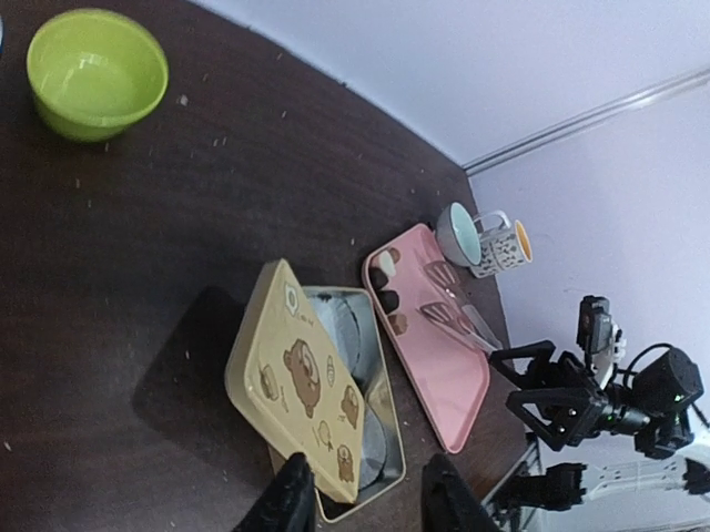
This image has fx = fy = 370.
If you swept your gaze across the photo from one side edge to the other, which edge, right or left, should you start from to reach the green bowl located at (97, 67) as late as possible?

right

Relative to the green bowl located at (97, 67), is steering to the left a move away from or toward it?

toward

